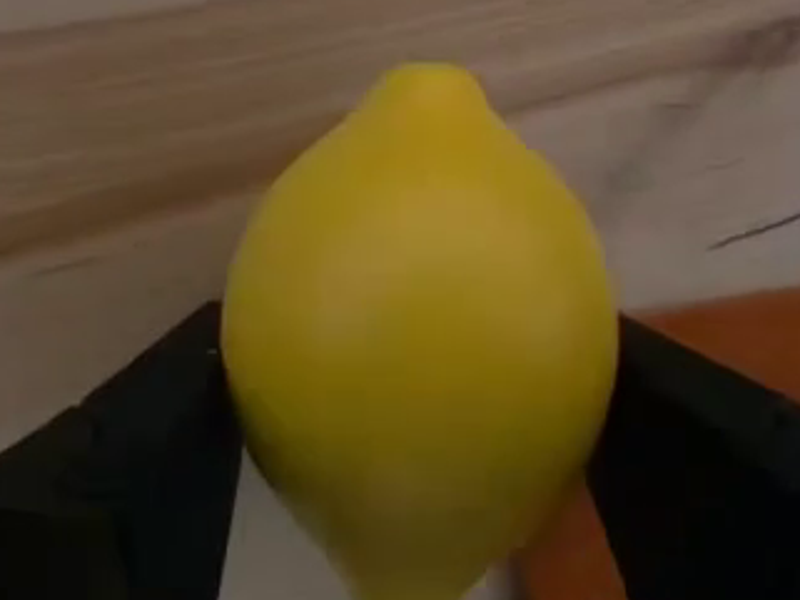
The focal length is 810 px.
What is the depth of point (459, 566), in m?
0.085
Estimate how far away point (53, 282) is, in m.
0.102
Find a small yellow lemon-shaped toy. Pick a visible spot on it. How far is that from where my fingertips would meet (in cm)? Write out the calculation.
Where the fingertips would meet: at (407, 348), depth ≈ 11.0 cm
Small yellow lemon-shaped toy: at (417, 319), depth ≈ 7.8 cm
Ahead = object depth - fingertip depth = 7.8 - 11.0 = -3.2 cm
Right of the fingertips ≈ -0.2 cm
Down from the fingertips ≈ -0.8 cm
Straight-line distance = √(ahead² + right² + down²) = √((-3.2)² + (-0.2)² + (-0.8)²) = 3.3 cm
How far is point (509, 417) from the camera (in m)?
0.078
